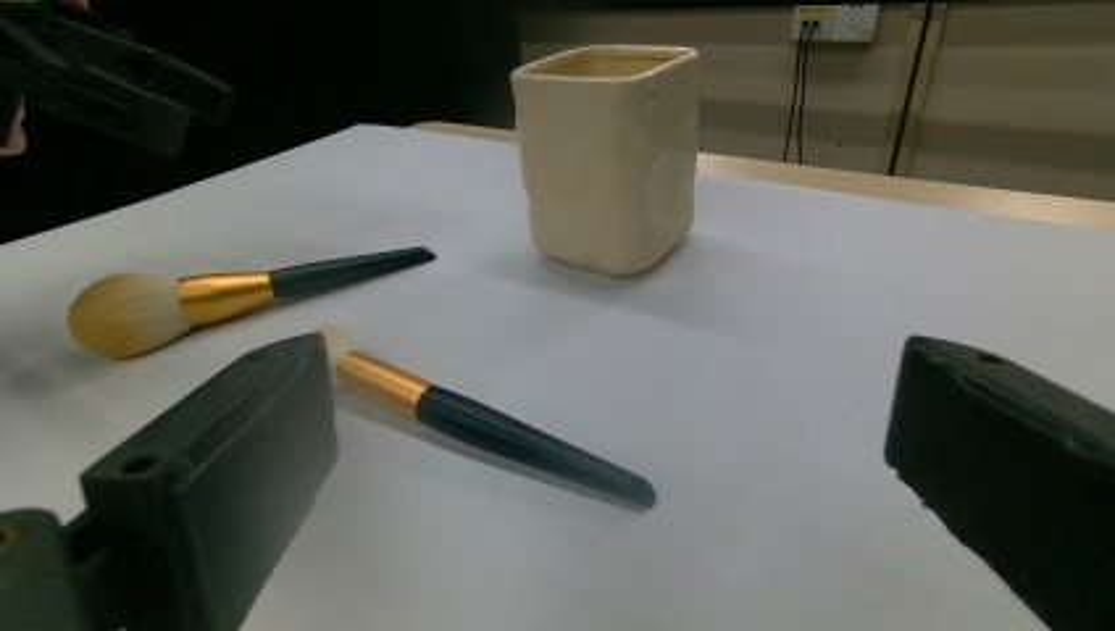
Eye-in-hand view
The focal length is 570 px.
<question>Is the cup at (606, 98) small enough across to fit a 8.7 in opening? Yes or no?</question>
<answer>Yes</answer>
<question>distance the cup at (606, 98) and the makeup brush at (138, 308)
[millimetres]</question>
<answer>approx 259 mm</answer>
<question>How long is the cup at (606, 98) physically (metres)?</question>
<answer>Probably 0.136 m.</answer>
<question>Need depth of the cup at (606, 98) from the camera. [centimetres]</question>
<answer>That's 26.4 cm.</answer>
